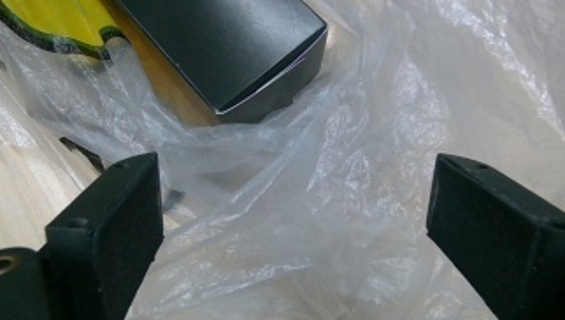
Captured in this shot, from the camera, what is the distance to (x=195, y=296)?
0.510ft

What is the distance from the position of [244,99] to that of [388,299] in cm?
10.0

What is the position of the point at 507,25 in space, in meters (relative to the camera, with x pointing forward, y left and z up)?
(0.186, -0.108, 0.064)

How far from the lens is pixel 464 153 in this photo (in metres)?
0.176

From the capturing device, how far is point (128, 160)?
8.7 cm

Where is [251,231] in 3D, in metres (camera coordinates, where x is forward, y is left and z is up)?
(0.163, 0.013, -0.030)

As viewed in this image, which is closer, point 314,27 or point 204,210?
point 314,27

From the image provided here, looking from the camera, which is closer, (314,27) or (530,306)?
(530,306)

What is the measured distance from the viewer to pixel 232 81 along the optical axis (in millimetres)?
135

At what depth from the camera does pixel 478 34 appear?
0.184 metres

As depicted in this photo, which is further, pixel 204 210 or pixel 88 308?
pixel 204 210

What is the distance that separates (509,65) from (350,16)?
0.078 m

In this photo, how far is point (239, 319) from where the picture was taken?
156mm

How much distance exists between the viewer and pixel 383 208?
0.549 feet

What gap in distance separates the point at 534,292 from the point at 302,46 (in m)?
0.102

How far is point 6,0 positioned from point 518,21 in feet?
0.767

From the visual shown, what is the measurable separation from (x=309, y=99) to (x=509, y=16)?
0.351ft

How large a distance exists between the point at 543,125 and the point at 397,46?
0.074m

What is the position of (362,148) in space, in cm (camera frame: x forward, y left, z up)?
(17.1, -3.5, 0.5)

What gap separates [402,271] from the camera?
0.524 ft

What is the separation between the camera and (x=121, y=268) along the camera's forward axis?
0.072 metres

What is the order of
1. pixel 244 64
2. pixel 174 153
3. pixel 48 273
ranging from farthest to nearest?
pixel 174 153, pixel 244 64, pixel 48 273

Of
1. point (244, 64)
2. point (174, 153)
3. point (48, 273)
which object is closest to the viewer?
point (48, 273)
